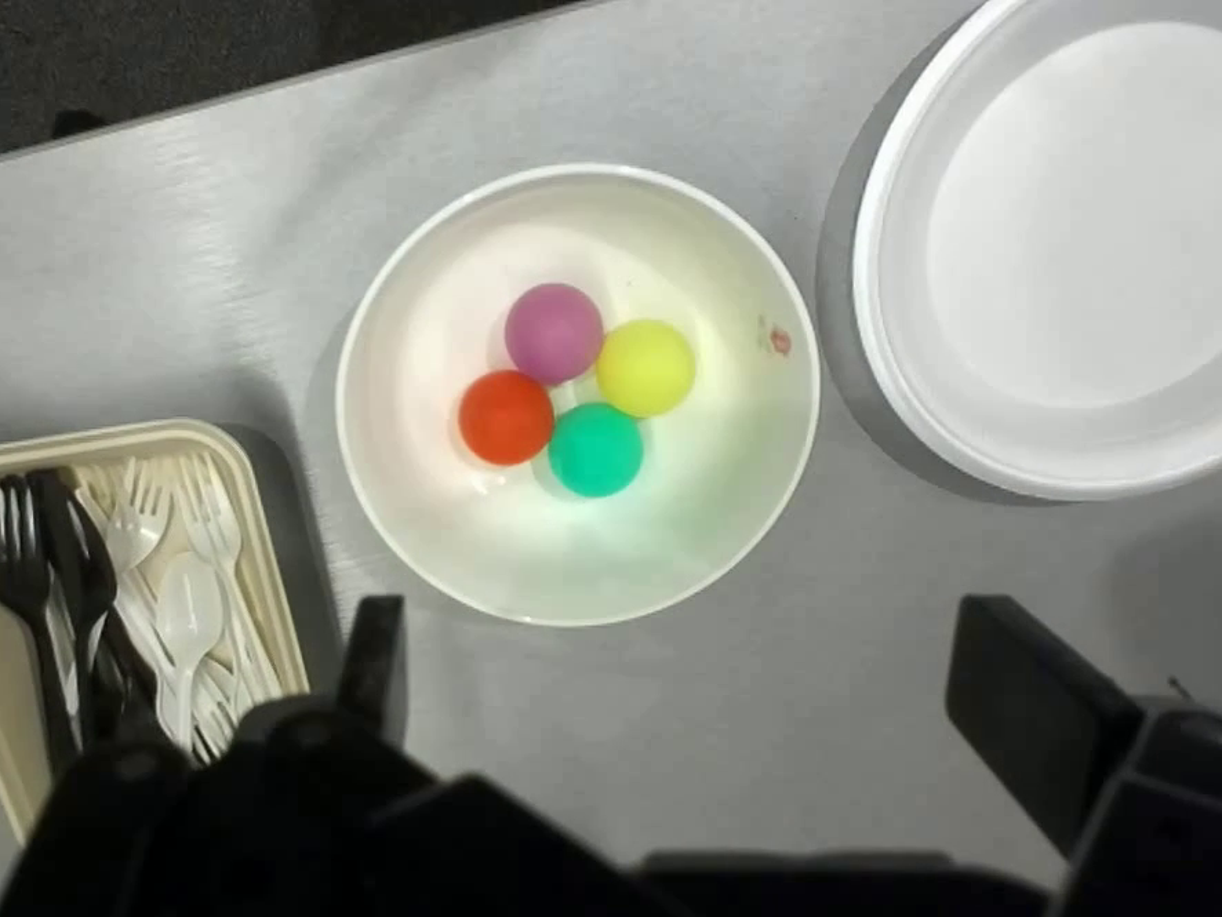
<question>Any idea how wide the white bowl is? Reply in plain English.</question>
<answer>I'd say 181 millimetres.</answer>
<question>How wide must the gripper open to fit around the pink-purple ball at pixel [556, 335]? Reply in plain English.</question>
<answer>Best guess: 40 millimetres.</answer>
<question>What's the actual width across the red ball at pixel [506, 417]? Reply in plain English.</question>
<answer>Somewhere near 41 millimetres.</answer>
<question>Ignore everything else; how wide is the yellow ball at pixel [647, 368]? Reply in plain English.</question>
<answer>Around 40 millimetres across.</answer>
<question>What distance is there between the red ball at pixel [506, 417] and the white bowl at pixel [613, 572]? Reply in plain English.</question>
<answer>About 81 millimetres, straight-line.</answer>
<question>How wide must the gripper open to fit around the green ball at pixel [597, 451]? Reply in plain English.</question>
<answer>Looks like 41 millimetres.</answer>
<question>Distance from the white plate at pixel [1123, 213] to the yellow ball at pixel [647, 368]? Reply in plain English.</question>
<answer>Approximately 209 millimetres.</answer>
